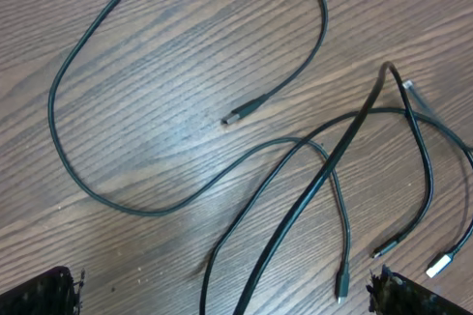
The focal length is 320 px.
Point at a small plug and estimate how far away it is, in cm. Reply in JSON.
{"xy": [442, 261], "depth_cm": 33.0}
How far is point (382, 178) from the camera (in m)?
0.325
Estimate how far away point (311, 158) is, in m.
0.312
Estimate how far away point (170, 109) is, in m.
0.289
